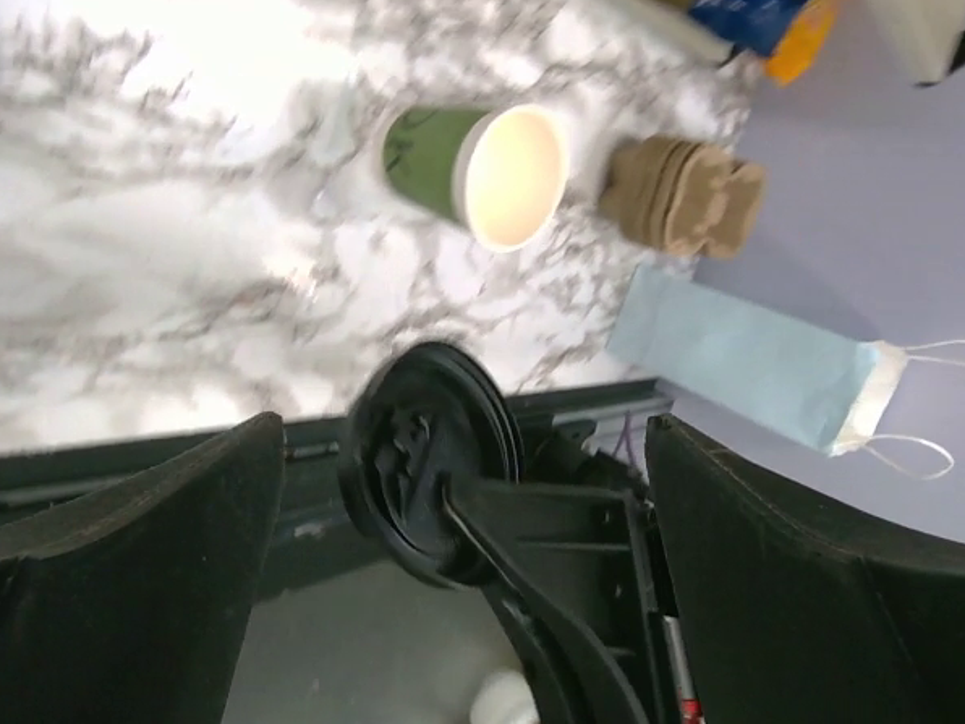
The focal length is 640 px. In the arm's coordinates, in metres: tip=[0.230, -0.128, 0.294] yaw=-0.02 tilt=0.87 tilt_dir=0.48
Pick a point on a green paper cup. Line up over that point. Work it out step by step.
Green paper cup: at (489, 172)
Where the gripper would land: (81, 197)
Error right in the image ≈ 0.196 m
Error up in the image ≈ -0.007 m, after correcting for the viewing angle (in raw pixels, the point is above the landing spot)
Image right, in the arm's axes = (cos(yaw), sin(yaw)) = (cos(-0.02), sin(-0.02)) = (1.000, -0.020)
Image up, in the arm's axes = (-sin(yaw), cos(yaw)) = (0.020, 1.000)
Move = error right * image right + error up * image up = 0.196 * (1.000, -0.020) + (-0.007) * (0.020, 1.000) = (0.196, -0.011) m
Target = tip + move = (0.230, -0.128) + (0.196, -0.011) = (0.426, -0.139) m
Distance to move = sqrt(0.196^2 + (-0.011)^2) = 0.196 m
Already lined up (within 0.02 m)? 0.196 >= 0.02, so no
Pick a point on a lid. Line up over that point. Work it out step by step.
Lid: at (431, 417)
Where the gripper would land: (81, 197)
Error right in the image ≈ 0.043 m
Error up in the image ≈ -0.051 m
Image right, in the arm's axes = (cos(yaw), sin(yaw)) = (cos(-0.02), sin(-0.02)) = (1.000, -0.020)
Image up, in the arm's axes = (-sin(yaw), cos(yaw)) = (0.020, 1.000)
Move = error right * image right + error up * image up = 0.043 * (1.000, -0.020) + (-0.051) * (0.020, 1.000) = (0.042, -0.052) m
Target = tip + move = (0.230, -0.128) + (0.042, -0.052) = (0.272, -0.180) m
Distance to move = sqrt(0.042^2 + (-0.052)^2) = 0.067 m
Already lined up (within 0.02 m)? 0.067 >= 0.02, so no
